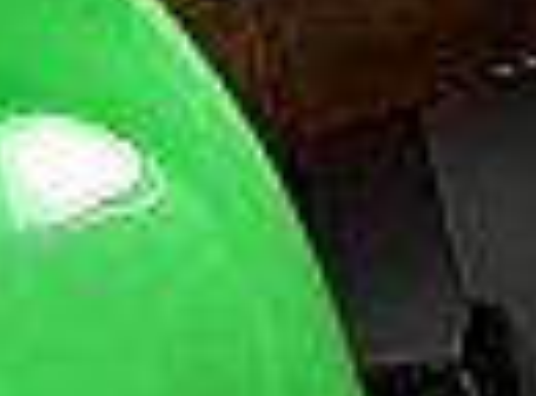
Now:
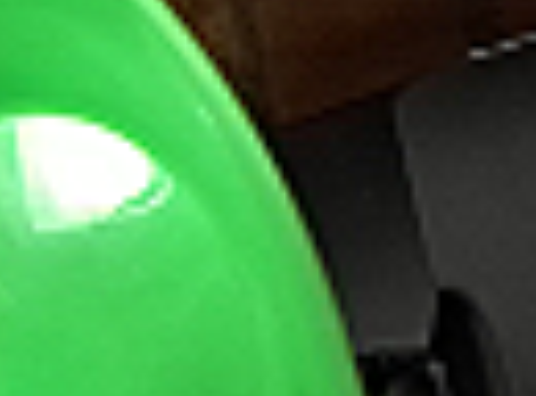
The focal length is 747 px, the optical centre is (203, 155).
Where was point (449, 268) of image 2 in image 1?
[482, 282]
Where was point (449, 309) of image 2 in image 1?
[482, 322]
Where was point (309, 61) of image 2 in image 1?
[336, 76]
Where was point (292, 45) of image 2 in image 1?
[319, 60]
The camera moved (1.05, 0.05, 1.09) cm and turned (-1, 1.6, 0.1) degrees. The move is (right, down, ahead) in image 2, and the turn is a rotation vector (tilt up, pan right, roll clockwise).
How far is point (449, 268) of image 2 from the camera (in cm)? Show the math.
In image 1: (482, 282)
Lens distortion: small
Corrected for the turn = (482, 282) rotated by (1, -1.6, -0.1) degrees = (458, 267)
Shift in x = 458 − 449 = 9 px, too small to triangulate
Estimated depth ≈ 60.7 cm
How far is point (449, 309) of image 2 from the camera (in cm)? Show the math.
In image 1: (482, 322)
Lens distortion: small
Corrected for the turn = (482, 322) rotated by (1, -1.6, -0.1) degrees = (458, 306)
Shift in x = 458 − 449 = 9 px, too small to triangulate
Estimated depth ≈ 61.1 cm
